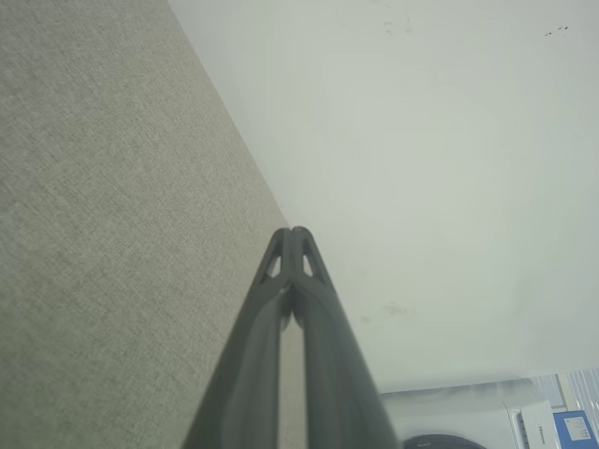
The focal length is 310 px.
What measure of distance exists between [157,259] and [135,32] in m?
0.20

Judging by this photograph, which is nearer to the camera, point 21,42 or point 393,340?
point 21,42

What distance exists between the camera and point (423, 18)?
478mm

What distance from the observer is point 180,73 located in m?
0.31

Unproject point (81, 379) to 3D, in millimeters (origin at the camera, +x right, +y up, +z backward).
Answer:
(-107, -76, -150)

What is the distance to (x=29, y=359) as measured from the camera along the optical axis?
0.13 meters

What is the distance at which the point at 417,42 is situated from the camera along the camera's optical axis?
50.0cm

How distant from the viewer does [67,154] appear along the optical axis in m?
0.17

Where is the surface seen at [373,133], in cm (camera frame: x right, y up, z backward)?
(14.6, 18.0, -59.9)

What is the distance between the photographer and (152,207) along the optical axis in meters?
0.22

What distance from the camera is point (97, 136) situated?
0.19 meters

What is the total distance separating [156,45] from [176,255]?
0.20m

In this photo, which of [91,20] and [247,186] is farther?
[247,186]

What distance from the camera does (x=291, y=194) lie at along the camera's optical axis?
0.69 m

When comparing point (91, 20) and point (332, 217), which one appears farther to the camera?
point (332, 217)

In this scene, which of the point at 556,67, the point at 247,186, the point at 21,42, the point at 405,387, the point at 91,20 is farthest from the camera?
the point at 405,387

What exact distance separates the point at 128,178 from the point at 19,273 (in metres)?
0.09

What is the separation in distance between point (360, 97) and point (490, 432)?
1.14m

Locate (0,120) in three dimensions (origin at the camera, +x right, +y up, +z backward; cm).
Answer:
(-14.4, 5.0, -14.1)

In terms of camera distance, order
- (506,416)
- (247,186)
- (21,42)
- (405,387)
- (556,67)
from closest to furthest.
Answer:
1. (21,42)
2. (247,186)
3. (556,67)
4. (506,416)
5. (405,387)

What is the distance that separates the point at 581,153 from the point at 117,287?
81.6 centimetres

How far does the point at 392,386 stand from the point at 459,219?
78.9cm

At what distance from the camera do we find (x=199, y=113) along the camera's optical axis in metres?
0.32
